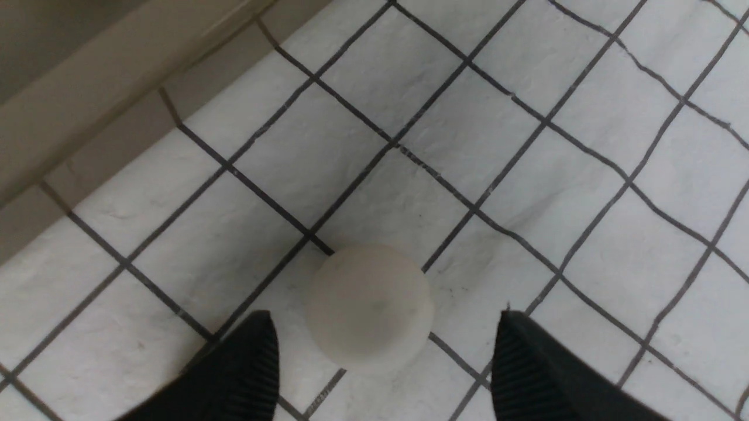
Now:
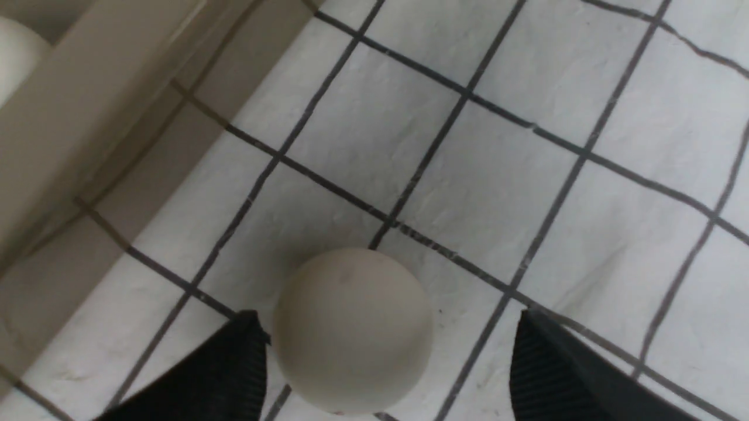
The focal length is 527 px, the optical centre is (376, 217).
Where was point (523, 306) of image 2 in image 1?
[482, 220]
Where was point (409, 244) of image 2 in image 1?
[406, 161]
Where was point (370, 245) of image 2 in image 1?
[374, 158]
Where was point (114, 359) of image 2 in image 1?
[164, 203]
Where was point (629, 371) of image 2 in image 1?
[551, 277]
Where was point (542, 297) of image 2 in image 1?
[497, 216]
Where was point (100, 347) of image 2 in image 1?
[154, 193]
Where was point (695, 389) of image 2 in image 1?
[595, 298]
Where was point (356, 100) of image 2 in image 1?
[382, 48]
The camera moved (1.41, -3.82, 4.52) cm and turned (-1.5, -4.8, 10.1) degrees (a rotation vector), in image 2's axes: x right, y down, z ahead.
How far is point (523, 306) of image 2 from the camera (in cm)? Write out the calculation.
In image 1: (482, 220)
Lens distortion: small
Without the rotation = (482, 220) rotated by (1.5, 4.8, -10.1) degrees = (526, 183)
Parallax in y = 183 - 306 = -123 px
Pixels from centre = 183 - 217 = -34 px
Depth = (focal length * move down - pixels from centre * move ahead) / parallax = (527 * (-3.82) - (-34) * 4.52) / (-123) = (-2013.14 - (-153.68)) / (-123) = -1859.46 / (-123) = 15.1 cm
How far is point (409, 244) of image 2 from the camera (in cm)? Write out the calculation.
In image 1: (406, 161)
Lens distortion: small
Without the rotation = (406, 161) rotated by (1.5, 4.8, -10.1) degrees = (439, 138)
Parallax in y = 138 - 244 = -106 px
Pixels from centre = 138 - 217 = -79 px
Depth = (focal length * move down - pixels from centre * move ahead) / parallax = (527 * (-3.82) - (-79) * 4.52) / (-106) = (-2013.14 - (-357.08)) / (-106) = -1656.06 / (-106) = 15.6 cm
